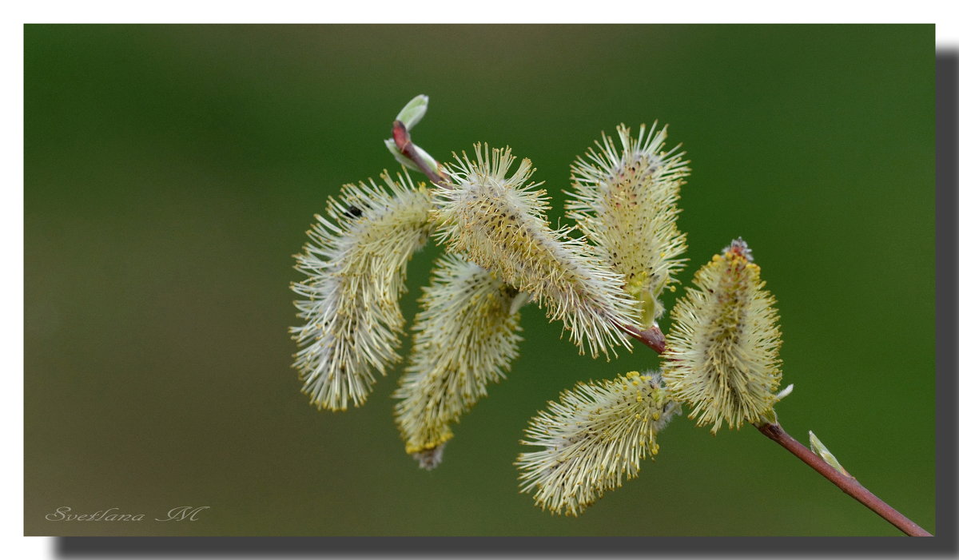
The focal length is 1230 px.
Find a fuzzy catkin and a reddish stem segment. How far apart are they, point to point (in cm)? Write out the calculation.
Fuzzy catkin: at (356, 287), depth ≈ 19.0 cm
Reddish stem segment: at (764, 427), depth ≈ 18.1 cm
Gap in the image plane ≈ 6.5 cm
Depth gap = 19.0 - 18.1 = 0.9 cm
Straight-line distance = sqrt(gap in the image plane^2 + depth gap^2) = sqrt(6.5^2 + 0.9^2) = 6.6 cm
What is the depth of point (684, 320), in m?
0.173
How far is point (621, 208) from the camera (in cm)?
18.5
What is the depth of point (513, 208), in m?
0.179
